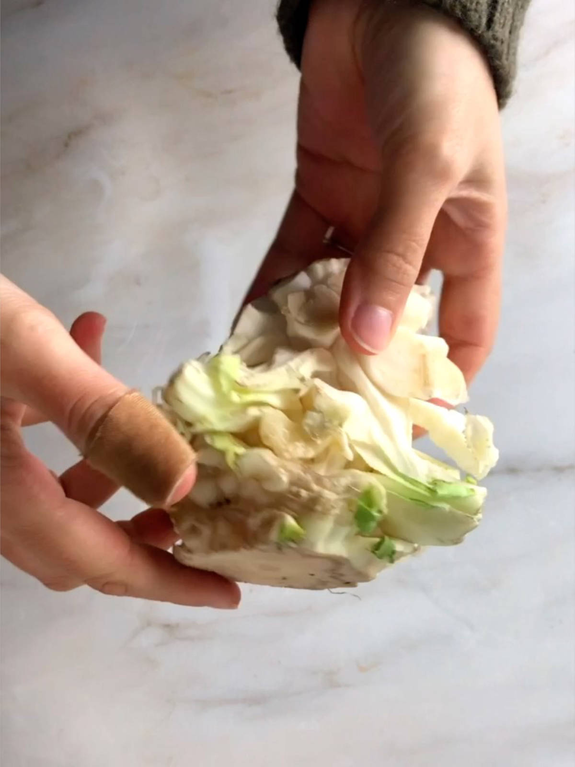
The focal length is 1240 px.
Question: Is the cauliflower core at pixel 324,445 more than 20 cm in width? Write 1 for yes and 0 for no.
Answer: 0

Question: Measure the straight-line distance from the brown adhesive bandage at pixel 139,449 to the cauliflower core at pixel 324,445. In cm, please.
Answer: Roughly 7.7 cm in a straight line.

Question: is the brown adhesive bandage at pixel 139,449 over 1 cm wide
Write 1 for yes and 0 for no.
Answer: 1

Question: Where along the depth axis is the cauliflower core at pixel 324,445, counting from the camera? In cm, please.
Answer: Estimated at 41.8 cm.

